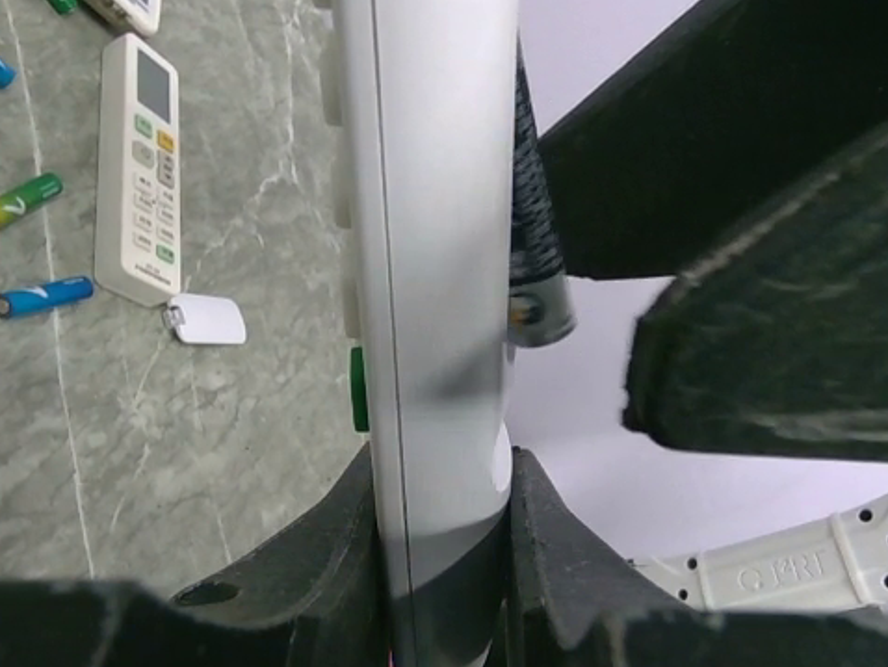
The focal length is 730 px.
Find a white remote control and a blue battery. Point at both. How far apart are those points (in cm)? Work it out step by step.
White remote control: pixel (140, 261), depth ≈ 33.5 cm
Blue battery: pixel (39, 298), depth ≈ 29.1 cm
Offset across the image ≈ 3.0 cm
Depth offset = 33.5 - 29.1 = 4.4 cm
Total distance = √(offset across the image² + depth offset²) = √(3.0² + 4.4²) = 5.3 cm
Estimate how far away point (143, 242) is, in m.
0.341
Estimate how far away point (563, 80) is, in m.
0.686
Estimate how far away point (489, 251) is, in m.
0.078
